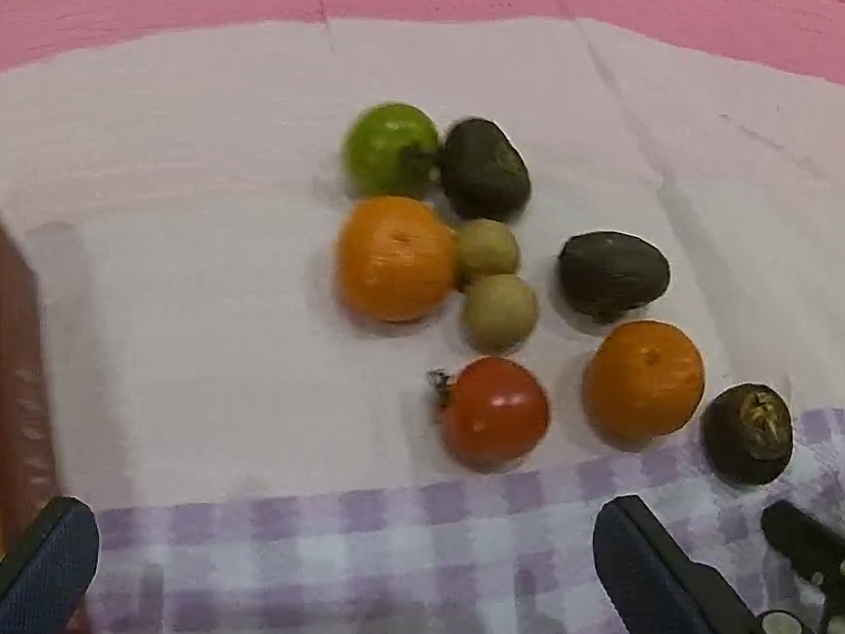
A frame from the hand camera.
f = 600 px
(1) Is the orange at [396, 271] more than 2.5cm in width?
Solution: yes
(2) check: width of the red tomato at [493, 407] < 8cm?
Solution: yes
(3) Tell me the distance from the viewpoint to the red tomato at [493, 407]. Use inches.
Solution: roughly 6.5in
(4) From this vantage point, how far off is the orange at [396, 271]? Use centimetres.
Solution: roughly 18.3cm
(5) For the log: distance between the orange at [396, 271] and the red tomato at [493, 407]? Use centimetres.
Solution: roughly 5.1cm
